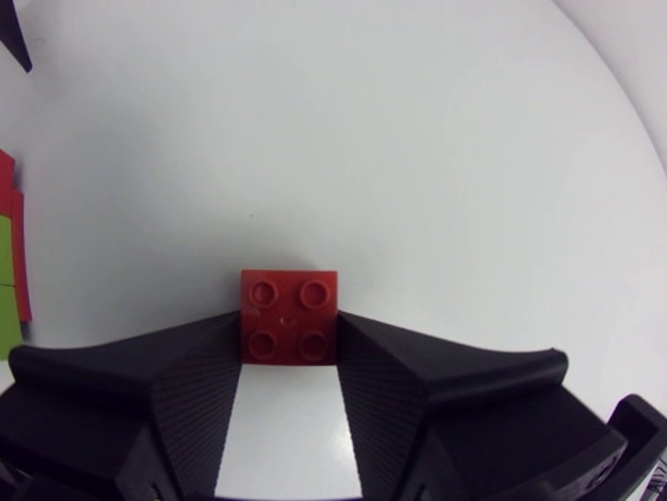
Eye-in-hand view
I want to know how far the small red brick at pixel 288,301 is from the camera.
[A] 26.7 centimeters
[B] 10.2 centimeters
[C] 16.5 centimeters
[B]
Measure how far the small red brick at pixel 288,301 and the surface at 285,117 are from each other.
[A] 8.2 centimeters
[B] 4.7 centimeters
[A]
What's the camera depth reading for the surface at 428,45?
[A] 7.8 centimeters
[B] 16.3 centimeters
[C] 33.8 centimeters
[B]
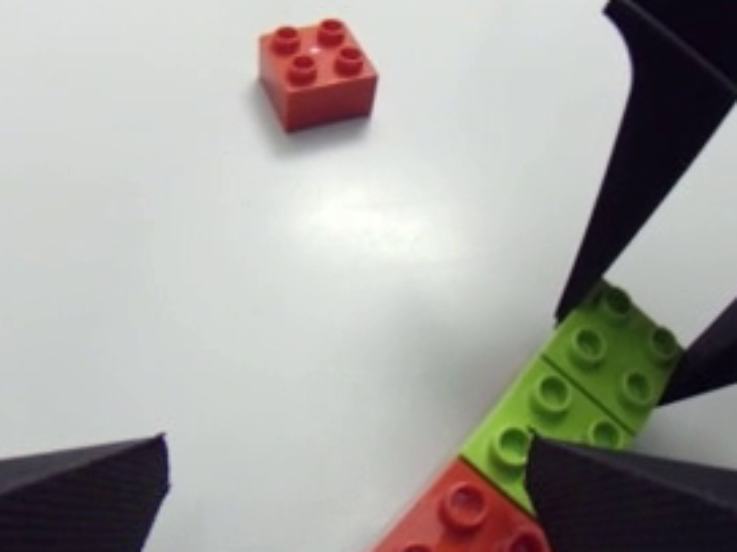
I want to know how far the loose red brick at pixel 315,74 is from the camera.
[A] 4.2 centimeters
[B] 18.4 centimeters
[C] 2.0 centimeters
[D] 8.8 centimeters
[B]
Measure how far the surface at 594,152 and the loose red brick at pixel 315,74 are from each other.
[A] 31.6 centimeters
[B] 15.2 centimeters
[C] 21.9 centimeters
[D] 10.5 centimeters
[D]
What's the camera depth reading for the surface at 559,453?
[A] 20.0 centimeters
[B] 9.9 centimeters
[B]
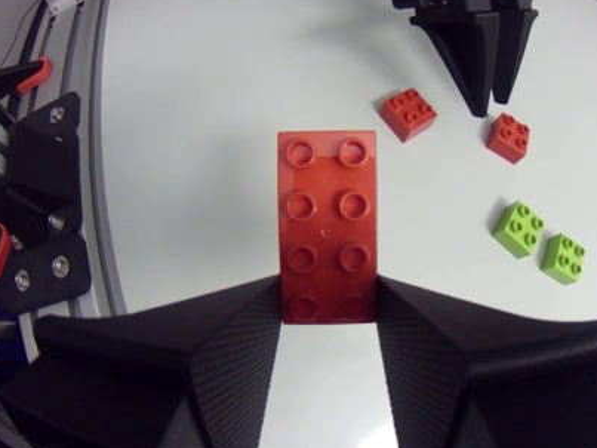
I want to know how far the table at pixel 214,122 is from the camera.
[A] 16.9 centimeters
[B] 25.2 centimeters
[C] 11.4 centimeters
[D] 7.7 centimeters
[B]
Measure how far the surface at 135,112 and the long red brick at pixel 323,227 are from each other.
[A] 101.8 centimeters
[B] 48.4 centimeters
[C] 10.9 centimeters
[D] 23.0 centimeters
[D]
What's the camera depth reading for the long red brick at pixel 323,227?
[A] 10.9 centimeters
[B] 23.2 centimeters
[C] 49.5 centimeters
[A]
